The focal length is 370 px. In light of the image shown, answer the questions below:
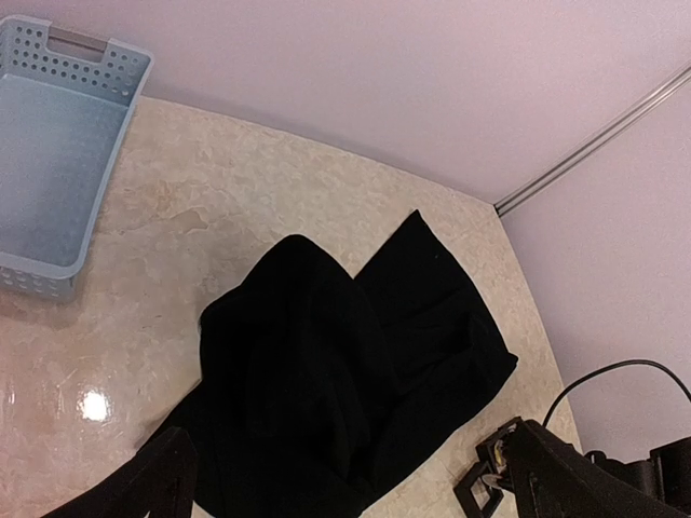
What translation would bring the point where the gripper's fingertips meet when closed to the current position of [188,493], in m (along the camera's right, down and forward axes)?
(-0.045, 0.016, -0.005)

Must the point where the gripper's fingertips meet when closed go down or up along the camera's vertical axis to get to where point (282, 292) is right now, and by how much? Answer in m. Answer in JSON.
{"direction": "up", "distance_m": 0.027}

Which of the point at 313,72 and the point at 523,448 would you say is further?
the point at 313,72

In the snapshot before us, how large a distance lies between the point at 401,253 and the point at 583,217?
0.56m

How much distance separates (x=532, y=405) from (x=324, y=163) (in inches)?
22.73

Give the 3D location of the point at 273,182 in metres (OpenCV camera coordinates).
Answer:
(-0.094, -0.098, 0.494)

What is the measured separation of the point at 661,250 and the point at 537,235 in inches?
13.33

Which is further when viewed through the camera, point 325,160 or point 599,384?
point 599,384

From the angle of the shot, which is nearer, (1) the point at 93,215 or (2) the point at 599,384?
(1) the point at 93,215

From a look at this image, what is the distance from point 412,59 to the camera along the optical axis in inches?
19.77

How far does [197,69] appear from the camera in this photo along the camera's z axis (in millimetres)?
432

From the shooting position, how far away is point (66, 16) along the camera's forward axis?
0.967 ft

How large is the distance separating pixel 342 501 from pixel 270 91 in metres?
0.51

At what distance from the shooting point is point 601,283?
747 mm

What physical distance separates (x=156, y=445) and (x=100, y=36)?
0.44 m

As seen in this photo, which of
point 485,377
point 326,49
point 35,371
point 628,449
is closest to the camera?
point 35,371

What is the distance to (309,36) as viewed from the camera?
43.3cm

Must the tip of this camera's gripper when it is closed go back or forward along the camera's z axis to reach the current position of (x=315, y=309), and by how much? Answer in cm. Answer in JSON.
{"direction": "forward", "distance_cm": 17.0}

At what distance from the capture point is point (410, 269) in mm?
578

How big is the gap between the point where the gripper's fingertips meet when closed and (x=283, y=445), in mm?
232

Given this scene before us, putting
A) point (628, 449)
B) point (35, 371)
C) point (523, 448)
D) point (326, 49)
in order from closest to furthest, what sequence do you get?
point (523, 448)
point (35, 371)
point (326, 49)
point (628, 449)

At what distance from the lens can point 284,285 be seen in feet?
0.86

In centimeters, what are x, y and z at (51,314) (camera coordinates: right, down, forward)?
(-25.0, 5.0, 25.4)

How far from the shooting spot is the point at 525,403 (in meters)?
0.60

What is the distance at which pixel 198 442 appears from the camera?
273 millimetres

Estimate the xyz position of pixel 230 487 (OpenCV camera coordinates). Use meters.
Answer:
(-0.094, 0.192, 0.265)

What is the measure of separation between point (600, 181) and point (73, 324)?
40.46 inches
